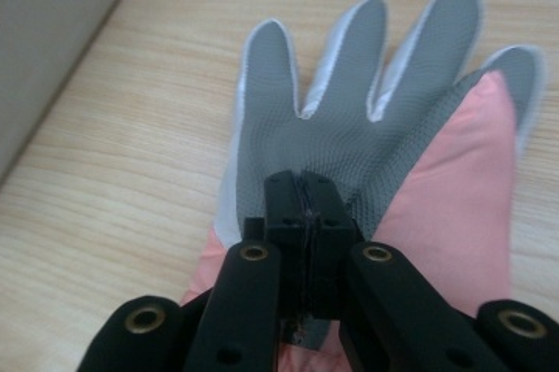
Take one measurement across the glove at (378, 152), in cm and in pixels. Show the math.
True size ≈ 9.8 cm
Edges: (231, 145), (514, 159)
Apparent size = sqrt((514 - 231)^2 + (159 - 145)^2) = 283 px
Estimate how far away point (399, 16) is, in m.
0.193
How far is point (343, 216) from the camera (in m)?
0.082
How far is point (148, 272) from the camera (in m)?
0.155
